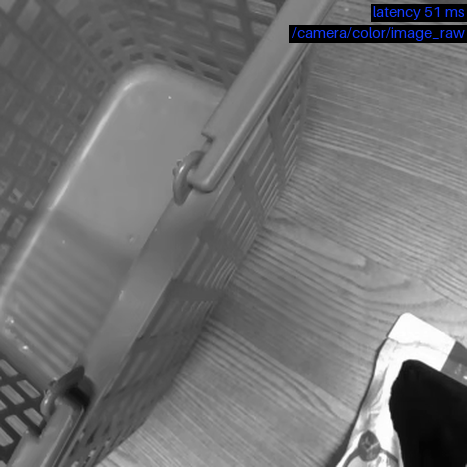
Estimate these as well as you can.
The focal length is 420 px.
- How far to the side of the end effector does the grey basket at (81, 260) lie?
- 0.100 metres left
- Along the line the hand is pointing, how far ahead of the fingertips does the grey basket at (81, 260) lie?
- about 0.332 metres
